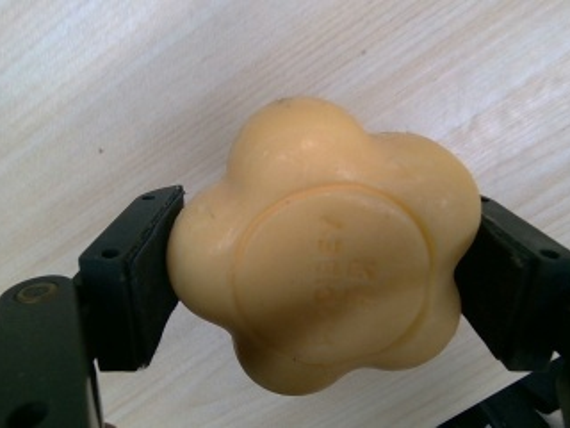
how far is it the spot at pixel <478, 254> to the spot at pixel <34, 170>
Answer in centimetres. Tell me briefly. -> distance from the spot at pixel <478, 254> to the spot at pixel <34, 170> is roughly 14.5 cm
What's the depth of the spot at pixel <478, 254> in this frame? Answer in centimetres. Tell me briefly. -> The spot at pixel <478, 254> is at a depth of 8.6 cm.
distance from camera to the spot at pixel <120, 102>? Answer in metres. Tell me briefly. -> The spot at pixel <120, 102> sits 0.133 m from the camera.
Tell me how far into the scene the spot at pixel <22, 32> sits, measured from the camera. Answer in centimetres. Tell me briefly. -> Relative to the camera, the spot at pixel <22, 32> sits at a depth of 12.7 cm.
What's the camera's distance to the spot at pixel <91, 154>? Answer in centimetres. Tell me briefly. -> The spot at pixel <91, 154> lies at roughly 13.7 cm from the camera.
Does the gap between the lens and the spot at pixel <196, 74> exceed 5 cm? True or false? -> True
